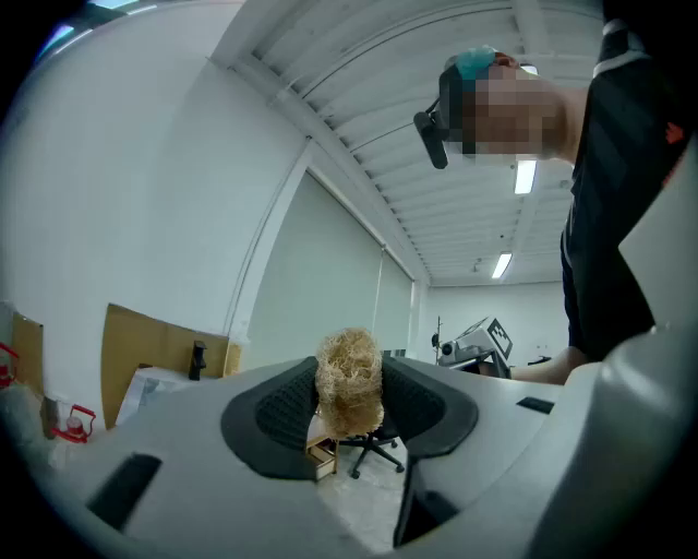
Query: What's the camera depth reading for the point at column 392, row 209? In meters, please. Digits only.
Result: 2.32
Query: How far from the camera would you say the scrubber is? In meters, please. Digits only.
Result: 0.10
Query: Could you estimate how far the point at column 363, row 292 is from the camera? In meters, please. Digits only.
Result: 2.13
